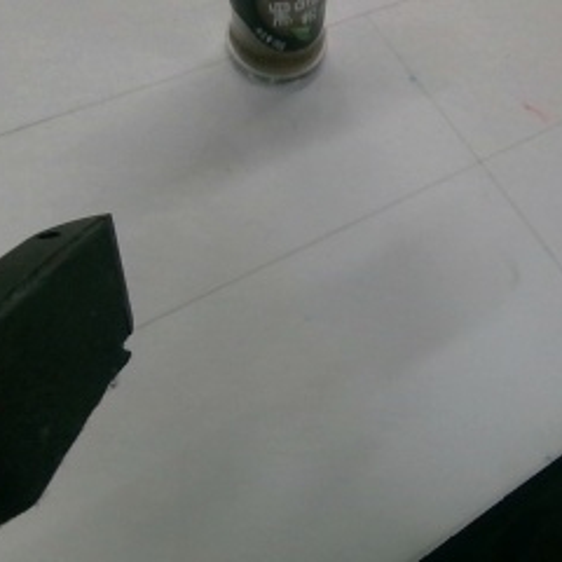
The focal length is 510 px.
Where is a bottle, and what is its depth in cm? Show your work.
Location: (277, 33)
Edge pixels: (228, 40), (324, 40)
Apparent size = 324 - 228 = 96 px
Physical size ≈ 3.9 cm
Depth = focal length · physical size / apparent size = 510 · 3.9 / 96 = 20.7 cm
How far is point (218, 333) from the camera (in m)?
0.170
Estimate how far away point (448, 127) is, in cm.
21.7
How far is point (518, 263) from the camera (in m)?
0.196
